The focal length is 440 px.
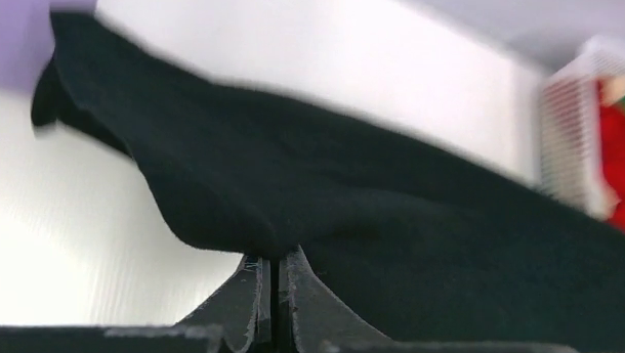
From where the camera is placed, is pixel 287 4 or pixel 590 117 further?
pixel 590 117

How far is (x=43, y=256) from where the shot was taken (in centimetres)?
37.2

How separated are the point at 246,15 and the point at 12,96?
26.5 centimetres

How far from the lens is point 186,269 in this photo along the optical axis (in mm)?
433

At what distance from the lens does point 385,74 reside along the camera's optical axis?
0.61 metres

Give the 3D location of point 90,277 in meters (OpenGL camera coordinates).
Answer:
(-0.204, -0.093, -0.388)

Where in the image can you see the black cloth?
(411, 221)

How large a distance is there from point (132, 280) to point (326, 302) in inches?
14.50

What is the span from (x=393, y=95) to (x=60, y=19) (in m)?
0.41

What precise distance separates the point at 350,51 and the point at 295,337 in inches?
21.85

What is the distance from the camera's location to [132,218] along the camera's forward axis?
1.365 ft

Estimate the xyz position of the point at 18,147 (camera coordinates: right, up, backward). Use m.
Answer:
(-0.264, 0.026, -0.377)

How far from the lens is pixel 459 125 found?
0.67 m

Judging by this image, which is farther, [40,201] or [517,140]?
[517,140]

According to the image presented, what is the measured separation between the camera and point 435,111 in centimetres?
64.9

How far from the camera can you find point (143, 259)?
0.41m

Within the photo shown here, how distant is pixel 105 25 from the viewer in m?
0.38

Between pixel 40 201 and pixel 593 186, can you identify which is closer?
pixel 40 201
